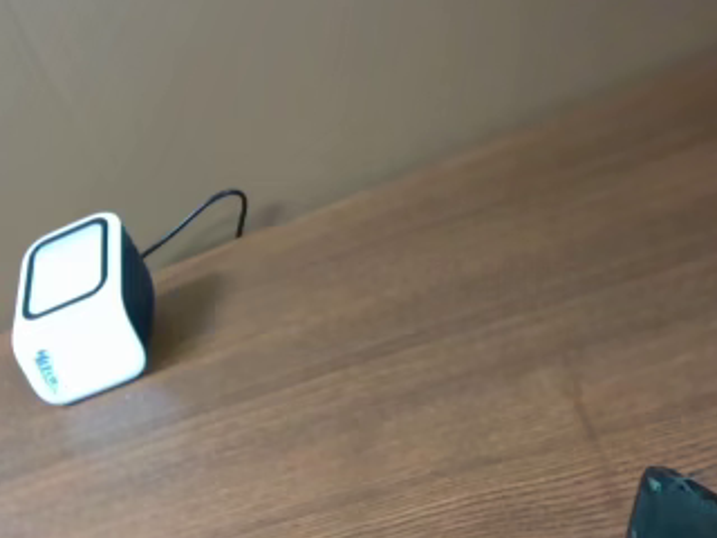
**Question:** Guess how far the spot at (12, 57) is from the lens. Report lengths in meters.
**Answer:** 0.568 m

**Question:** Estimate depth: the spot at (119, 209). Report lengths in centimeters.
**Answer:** 64.4 cm

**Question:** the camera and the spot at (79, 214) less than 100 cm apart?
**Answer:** Yes

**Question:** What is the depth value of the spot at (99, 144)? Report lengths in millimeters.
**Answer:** 612 mm

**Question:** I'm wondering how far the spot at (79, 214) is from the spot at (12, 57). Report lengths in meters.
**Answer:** 0.149 m

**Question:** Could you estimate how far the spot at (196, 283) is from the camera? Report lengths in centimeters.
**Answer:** 60.0 cm

